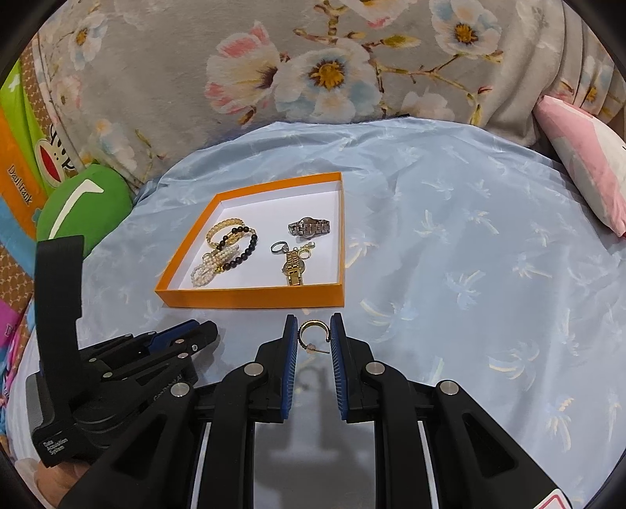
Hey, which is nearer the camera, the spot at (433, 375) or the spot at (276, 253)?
the spot at (433, 375)
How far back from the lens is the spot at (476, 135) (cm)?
38.1 cm
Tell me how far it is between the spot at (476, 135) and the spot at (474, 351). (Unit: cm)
47.1 cm
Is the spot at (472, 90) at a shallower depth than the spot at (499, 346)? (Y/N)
N
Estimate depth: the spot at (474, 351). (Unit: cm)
15.0 cm
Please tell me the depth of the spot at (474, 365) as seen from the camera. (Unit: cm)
14.2 cm
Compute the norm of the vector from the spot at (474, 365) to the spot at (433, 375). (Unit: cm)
3.5 cm
